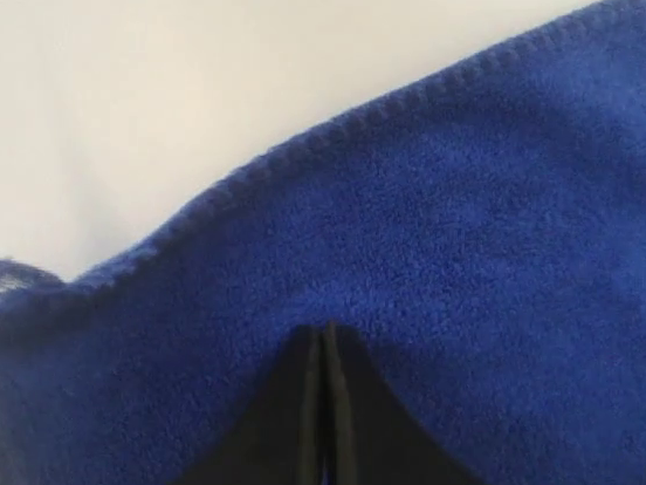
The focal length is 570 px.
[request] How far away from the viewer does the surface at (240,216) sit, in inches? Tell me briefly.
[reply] The range from the camera to the surface at (240,216) is 4.7 in.
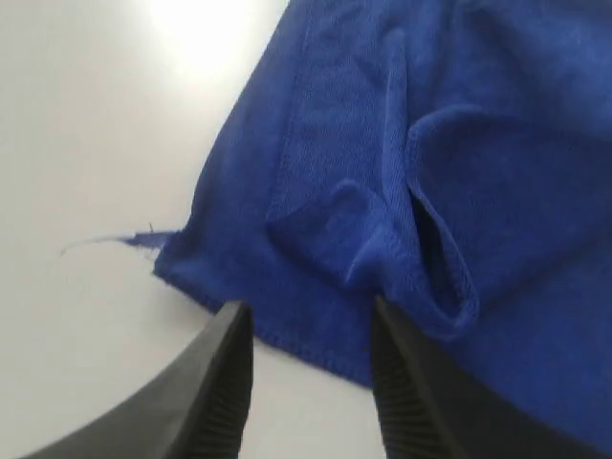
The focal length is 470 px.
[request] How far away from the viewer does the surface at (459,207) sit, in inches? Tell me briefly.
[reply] The range from the camera to the surface at (459,207) is 10.9 in.
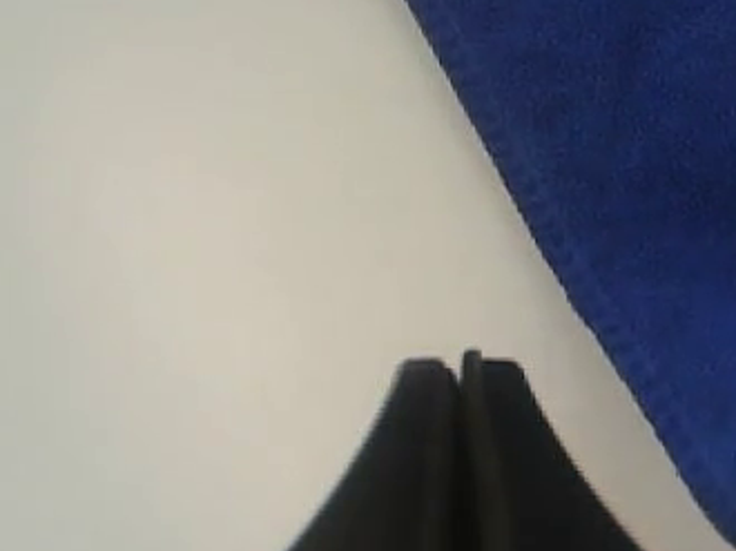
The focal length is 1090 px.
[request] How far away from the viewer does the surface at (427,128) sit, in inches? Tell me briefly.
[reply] The range from the camera to the surface at (427,128) is 9.6 in.
